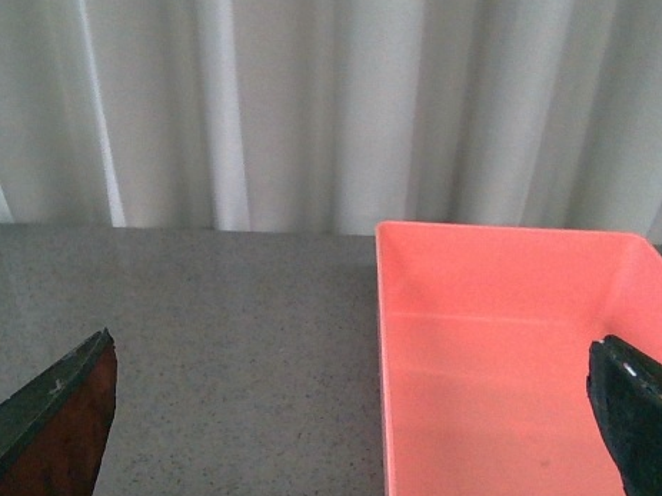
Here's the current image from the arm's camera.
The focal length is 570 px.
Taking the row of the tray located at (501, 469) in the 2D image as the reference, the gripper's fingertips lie above it.
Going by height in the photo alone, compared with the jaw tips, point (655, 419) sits lower.
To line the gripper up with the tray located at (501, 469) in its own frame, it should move 14.3 cm right and 29.7 cm down.
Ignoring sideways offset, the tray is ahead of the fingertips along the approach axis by 19.5 cm.
